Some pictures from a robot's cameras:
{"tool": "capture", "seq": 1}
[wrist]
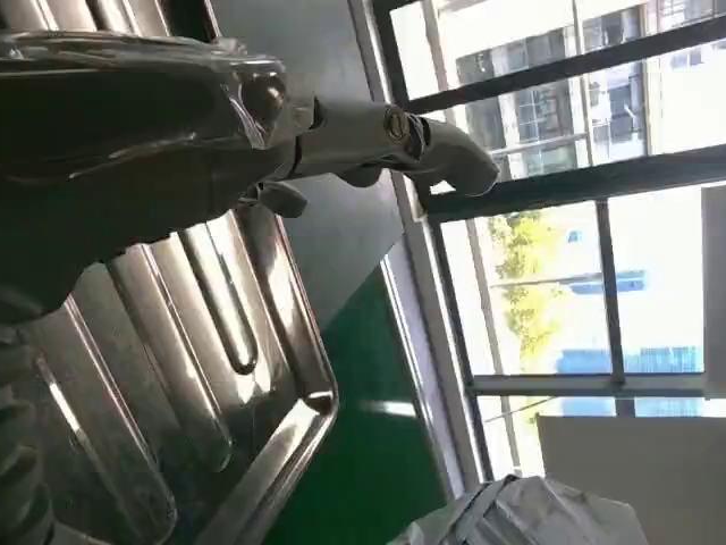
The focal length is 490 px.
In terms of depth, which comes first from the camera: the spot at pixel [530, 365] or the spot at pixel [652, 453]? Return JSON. {"result": "spot at pixel [652, 453]"}
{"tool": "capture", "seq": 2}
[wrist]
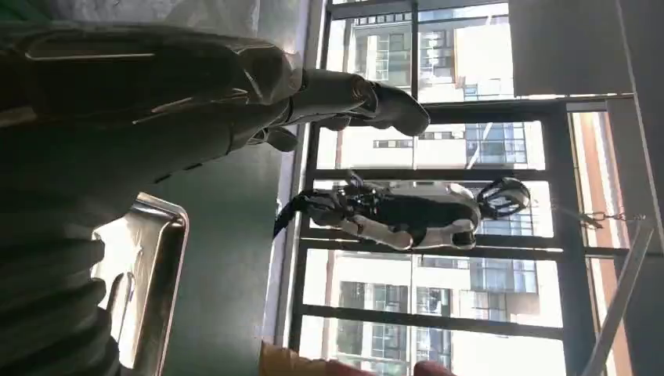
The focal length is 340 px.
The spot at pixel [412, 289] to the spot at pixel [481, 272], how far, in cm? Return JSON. {"result_cm": 39}
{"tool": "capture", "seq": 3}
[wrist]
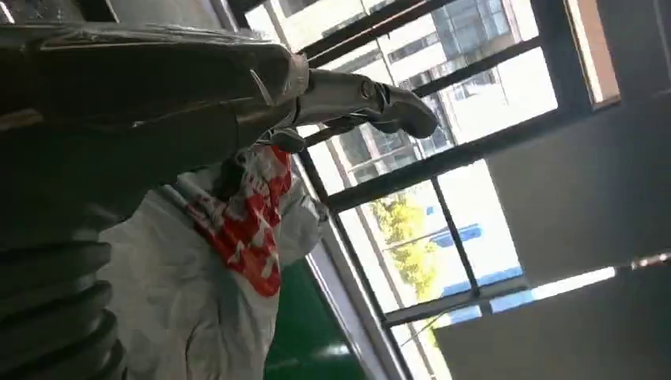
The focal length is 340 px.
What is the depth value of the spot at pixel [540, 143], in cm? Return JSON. {"result_cm": 160}
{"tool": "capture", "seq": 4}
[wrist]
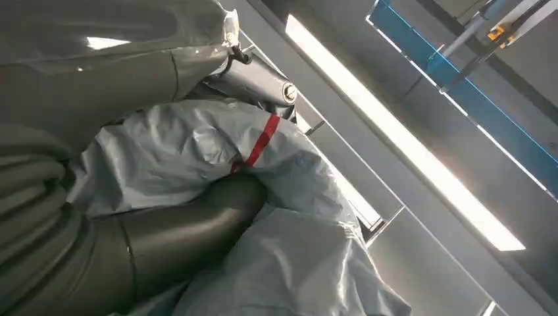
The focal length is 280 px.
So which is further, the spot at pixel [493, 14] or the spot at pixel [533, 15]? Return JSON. {"result": "spot at pixel [493, 14]"}
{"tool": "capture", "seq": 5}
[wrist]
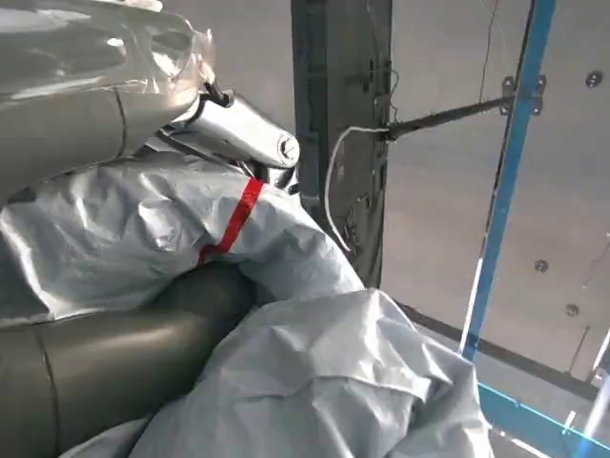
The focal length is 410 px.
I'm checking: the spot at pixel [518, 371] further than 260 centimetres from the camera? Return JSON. {"result": false}
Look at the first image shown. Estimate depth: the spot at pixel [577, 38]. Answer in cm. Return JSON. {"result_cm": 167}
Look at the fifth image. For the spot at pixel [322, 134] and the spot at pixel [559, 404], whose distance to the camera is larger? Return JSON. {"result": "spot at pixel [559, 404]"}
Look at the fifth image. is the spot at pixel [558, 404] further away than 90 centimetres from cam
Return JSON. {"result": true}
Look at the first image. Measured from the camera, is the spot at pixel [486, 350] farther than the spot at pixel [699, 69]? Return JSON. {"result": true}
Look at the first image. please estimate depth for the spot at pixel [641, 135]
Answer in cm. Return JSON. {"result_cm": 169}
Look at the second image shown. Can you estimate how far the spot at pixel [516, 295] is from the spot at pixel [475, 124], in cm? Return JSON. {"result_cm": 100}
